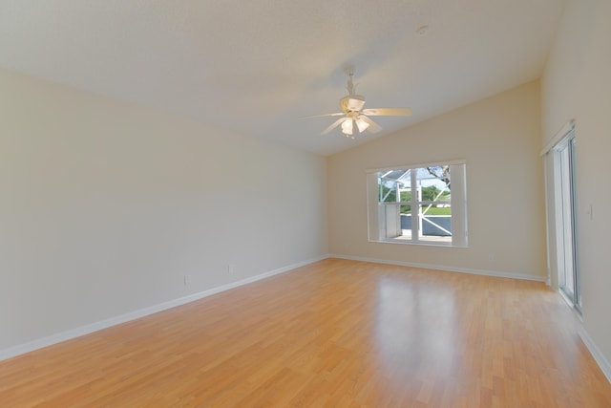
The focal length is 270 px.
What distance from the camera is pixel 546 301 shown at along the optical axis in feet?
11.3

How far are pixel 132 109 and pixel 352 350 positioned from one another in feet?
11.5

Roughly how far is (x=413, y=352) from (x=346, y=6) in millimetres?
2896

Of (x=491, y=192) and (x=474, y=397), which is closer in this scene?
(x=474, y=397)

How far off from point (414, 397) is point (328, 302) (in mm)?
1835

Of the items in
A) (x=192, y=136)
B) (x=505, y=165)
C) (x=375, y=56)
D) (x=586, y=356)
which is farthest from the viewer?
(x=505, y=165)

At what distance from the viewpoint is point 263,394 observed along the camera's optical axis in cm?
183

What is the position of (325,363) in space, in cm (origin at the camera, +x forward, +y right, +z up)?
(216, 15, -126)

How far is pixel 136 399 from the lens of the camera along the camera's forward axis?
180 cm

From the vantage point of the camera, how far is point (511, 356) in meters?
2.20

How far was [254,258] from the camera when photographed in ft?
15.4

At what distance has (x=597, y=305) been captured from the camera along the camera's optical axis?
85.7 inches

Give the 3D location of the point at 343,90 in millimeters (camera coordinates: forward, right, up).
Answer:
(3555, 489, 1474)

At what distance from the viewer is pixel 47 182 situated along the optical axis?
2594mm

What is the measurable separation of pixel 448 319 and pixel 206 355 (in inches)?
96.9

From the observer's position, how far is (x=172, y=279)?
3.54 meters

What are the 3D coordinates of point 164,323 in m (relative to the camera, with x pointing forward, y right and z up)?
(3.02, -1.55, -1.32)

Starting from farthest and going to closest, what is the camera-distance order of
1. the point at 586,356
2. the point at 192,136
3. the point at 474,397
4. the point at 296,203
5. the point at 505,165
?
the point at 296,203 → the point at 505,165 → the point at 192,136 → the point at 586,356 → the point at 474,397

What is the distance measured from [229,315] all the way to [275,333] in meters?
0.76

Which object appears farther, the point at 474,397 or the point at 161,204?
the point at 161,204

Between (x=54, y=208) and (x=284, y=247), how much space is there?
349cm

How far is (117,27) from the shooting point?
81.5 inches
